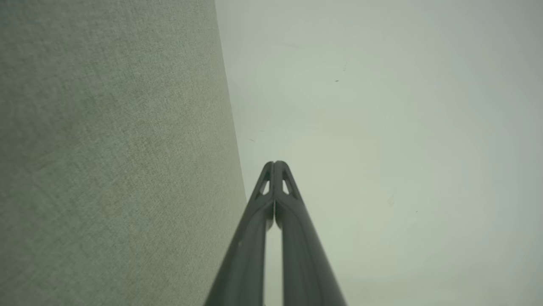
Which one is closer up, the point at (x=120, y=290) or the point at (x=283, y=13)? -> the point at (x=120, y=290)
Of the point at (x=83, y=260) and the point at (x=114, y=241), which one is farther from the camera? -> the point at (x=114, y=241)
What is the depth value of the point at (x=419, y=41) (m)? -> 0.419 m
